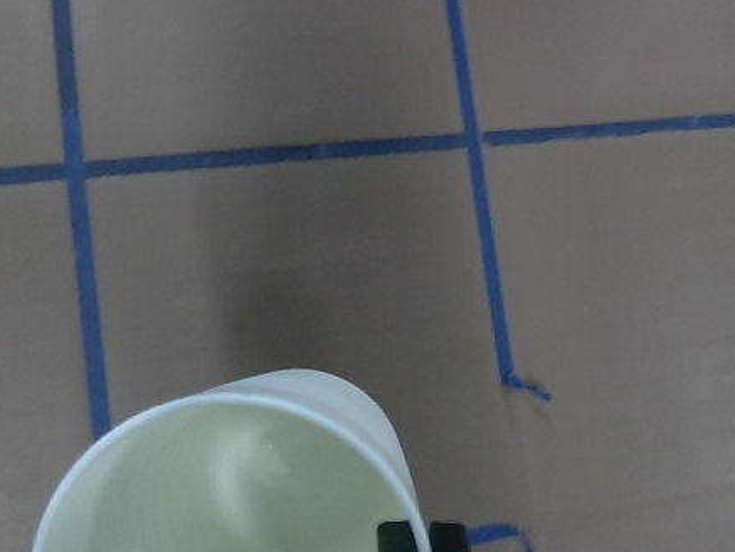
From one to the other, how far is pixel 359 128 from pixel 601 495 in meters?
0.269

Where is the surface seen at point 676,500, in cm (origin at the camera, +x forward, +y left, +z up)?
(48.9, -19.6, -14.2)

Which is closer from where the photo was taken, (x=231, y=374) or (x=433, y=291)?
(x=231, y=374)

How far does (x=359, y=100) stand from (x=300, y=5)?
0.065 metres

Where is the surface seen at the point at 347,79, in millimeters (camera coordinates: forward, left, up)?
(466, 12, 116)

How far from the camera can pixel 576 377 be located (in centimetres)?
48.1

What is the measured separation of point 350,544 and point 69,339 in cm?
25.8

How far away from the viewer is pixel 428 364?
1.517 feet

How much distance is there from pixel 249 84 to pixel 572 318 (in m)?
0.241

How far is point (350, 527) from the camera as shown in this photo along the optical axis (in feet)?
0.728

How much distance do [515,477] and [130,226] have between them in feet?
0.880

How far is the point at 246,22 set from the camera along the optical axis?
17.95 inches

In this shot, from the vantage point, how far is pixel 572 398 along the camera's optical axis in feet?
1.575

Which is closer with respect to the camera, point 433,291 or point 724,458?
point 433,291

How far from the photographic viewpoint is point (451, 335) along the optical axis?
467mm

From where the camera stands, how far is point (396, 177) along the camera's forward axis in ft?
1.533

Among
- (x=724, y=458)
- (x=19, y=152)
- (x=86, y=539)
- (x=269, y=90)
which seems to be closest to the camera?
(x=86, y=539)

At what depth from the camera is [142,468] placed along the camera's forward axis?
0.653ft

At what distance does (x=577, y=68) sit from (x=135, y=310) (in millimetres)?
310

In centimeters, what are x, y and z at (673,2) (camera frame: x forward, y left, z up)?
(51.7, -20.2, 18.0)

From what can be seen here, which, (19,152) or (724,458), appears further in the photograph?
(724,458)

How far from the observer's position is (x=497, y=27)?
1.604 ft

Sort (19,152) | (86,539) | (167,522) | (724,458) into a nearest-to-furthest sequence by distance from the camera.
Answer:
1. (86,539)
2. (167,522)
3. (19,152)
4. (724,458)
